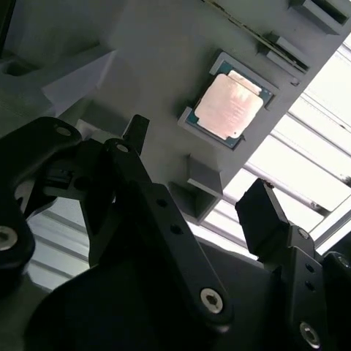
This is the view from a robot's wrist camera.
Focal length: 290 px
Measured point to point, the cpu near (232, 106) and point (324, 318) are 0.17m apart.
From the lens, the cpu near (232, 106) is about 0.22m away.
The camera's distance to point (147, 70) comes out to 0.23m.
From point (98, 322) to point (193, 205) it is 0.21m.
